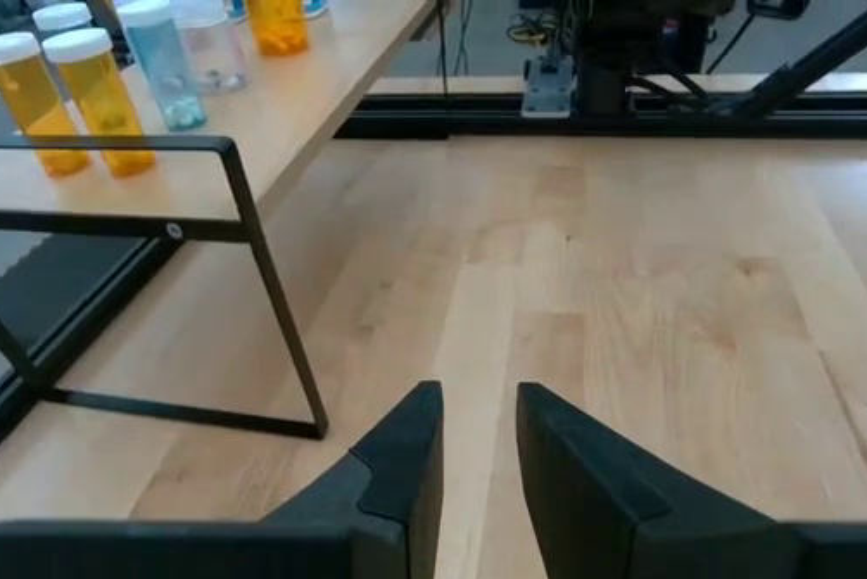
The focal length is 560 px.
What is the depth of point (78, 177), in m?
0.274
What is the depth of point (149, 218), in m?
0.238
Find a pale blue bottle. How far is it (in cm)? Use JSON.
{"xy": [170, 94], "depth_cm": 30.0}
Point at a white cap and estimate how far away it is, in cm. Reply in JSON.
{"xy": [82, 44], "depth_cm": 23.3}
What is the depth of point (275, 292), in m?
0.255
